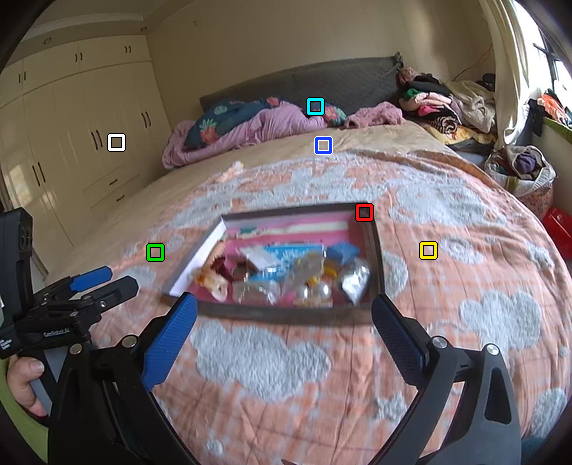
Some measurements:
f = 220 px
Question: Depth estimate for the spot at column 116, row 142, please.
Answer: 175.3 centimetres.

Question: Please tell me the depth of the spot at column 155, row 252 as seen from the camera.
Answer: 47.5 centimetres.

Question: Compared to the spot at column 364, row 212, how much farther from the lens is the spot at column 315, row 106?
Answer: 102.2 centimetres.

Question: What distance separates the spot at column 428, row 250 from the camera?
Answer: 27.5 centimetres.

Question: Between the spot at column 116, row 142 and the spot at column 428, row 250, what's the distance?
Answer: 276.2 centimetres.

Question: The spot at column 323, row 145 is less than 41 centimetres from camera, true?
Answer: No.

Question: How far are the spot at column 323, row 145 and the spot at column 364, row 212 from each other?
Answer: 75.3 centimetres.

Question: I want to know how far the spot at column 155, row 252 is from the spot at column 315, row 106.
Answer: 144.9 centimetres.

